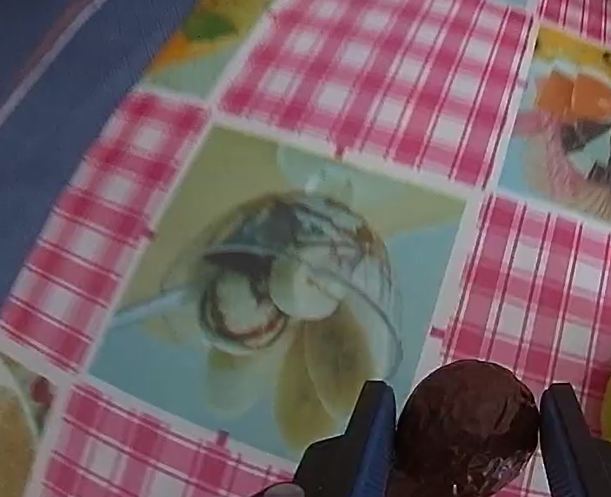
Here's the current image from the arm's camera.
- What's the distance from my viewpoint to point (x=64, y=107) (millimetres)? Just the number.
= 241
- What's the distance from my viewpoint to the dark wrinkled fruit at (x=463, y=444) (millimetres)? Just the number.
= 104
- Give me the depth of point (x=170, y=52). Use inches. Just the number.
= 9.8
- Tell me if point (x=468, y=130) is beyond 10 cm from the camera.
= yep
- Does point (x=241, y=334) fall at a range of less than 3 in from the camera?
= nope
